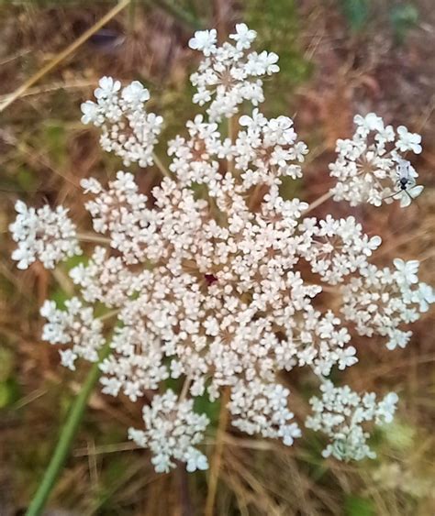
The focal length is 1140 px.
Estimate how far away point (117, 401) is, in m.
0.251
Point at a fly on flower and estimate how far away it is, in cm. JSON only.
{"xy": [406, 183], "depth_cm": 20.7}
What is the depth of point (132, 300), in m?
0.208
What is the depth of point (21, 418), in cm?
25.4
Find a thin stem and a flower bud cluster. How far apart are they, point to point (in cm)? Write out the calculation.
Thin stem: pixel (66, 438), depth ≈ 21.2 cm
Flower bud cluster: pixel (375, 164), depth ≈ 20.4 cm
Gap in the image plane ≈ 7.6 cm
Depth gap = 21.2 − 20.4 = 0.8 cm
Total distance = √(gap in the image plane² + depth gap²) = √(7.6² + 0.8²) = 7.6 cm
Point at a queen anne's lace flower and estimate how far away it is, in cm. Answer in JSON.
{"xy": [228, 266], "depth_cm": 20.8}
